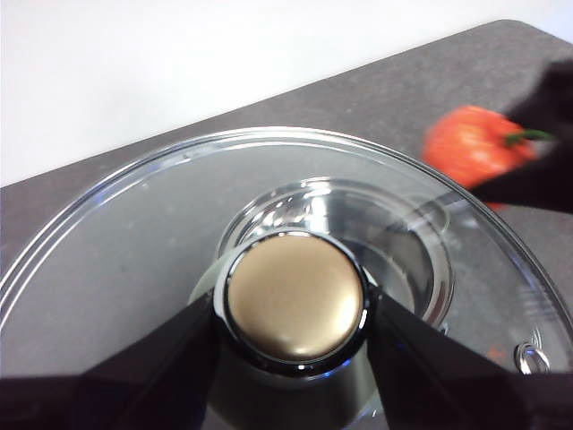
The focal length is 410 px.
- From where this photo was taken, how far away is the lid at column 135, row 233?
- 197 millimetres
- How far do you reckon the lid at column 135, row 233 is from the surface at column 452, row 351?
- 157 millimetres
- Tell me which of the surface at column 343, row 273 and the surface at column 452, row 351 sits nearer to the lens.
- The surface at column 452, row 351
- What is the distance between the camera and the surface at column 115, row 141?
- 775 millimetres
- How far does the surface at column 415, row 131 lie from the point of view of this shot?
- 766 millimetres
- Which is closer to the camera if you compare the surface at column 327, row 356 and the surface at column 145, row 409?
- The surface at column 145, row 409
